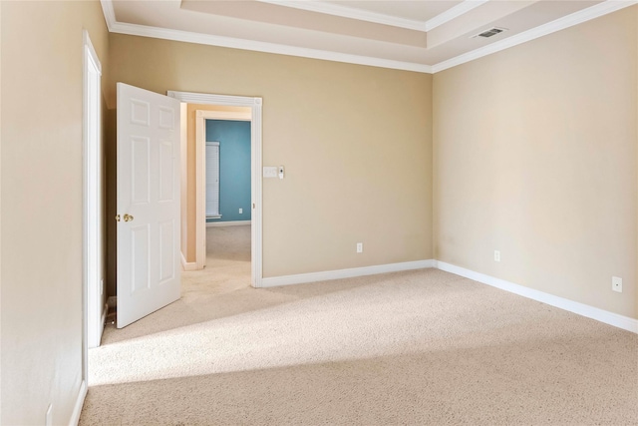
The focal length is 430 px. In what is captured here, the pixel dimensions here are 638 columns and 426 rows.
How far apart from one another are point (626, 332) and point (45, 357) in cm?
382

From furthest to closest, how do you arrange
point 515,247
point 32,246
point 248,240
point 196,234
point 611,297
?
point 248,240 → point 196,234 → point 515,247 → point 611,297 → point 32,246

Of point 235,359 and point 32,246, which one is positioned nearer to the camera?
point 32,246

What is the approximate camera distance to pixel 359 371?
264 centimetres

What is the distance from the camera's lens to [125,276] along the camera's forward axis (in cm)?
344

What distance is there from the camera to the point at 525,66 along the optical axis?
418cm

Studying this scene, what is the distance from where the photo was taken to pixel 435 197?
5.52m

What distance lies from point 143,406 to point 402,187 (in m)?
3.90

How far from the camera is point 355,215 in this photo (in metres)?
5.07

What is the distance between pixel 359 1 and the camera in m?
4.00

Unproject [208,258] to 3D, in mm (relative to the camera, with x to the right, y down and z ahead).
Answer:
(-1629, 678, 6332)

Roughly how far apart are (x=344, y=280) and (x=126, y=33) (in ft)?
10.9

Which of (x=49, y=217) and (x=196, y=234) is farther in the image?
(x=196, y=234)

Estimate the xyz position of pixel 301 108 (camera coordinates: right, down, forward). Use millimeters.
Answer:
(-192, -1152, 4711)

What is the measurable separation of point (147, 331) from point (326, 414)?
71.0 inches

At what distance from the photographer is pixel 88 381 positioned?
2.48m

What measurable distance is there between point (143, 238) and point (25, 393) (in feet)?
7.85

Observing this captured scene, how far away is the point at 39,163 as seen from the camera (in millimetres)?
1490

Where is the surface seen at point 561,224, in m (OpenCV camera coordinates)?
(2.21, 0.11, 3.90)

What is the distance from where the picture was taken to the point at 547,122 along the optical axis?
3.99m

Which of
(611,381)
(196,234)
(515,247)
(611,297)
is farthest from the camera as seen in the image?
(196,234)

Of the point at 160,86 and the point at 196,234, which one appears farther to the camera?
the point at 196,234

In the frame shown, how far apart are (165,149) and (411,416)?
2993 mm
